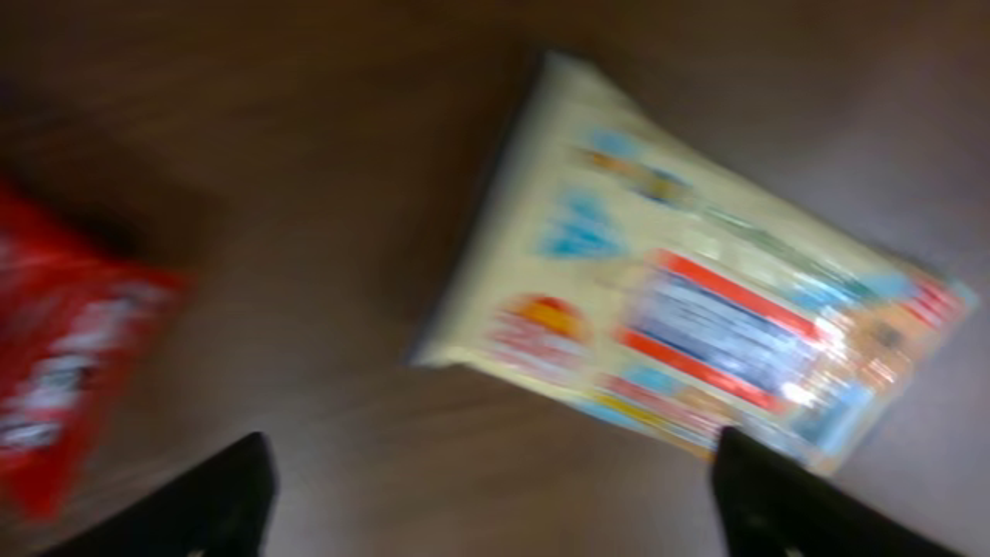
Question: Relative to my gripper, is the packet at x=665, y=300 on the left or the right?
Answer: right

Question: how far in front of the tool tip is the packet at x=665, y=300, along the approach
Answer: 10.7 cm

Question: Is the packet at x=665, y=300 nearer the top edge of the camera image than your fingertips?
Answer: yes

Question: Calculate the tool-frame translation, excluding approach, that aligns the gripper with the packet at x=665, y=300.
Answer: right by 6.9 cm / down by 2.4 cm

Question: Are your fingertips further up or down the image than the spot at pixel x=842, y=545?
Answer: up

